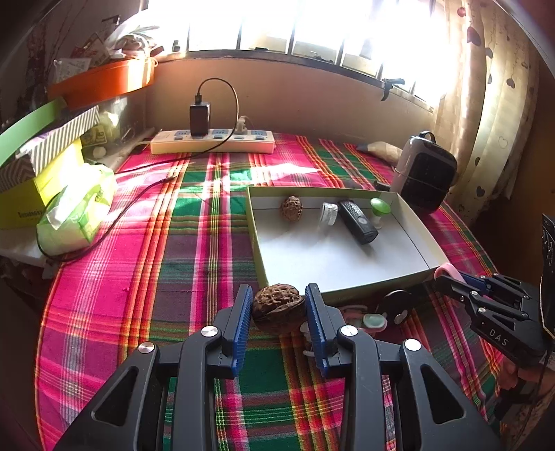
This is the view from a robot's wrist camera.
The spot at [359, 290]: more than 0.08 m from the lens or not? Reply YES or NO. YES
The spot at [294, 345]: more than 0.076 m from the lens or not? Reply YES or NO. YES
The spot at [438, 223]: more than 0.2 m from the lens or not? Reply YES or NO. YES
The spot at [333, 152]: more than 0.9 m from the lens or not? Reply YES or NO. NO
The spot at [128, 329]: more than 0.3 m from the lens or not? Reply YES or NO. NO
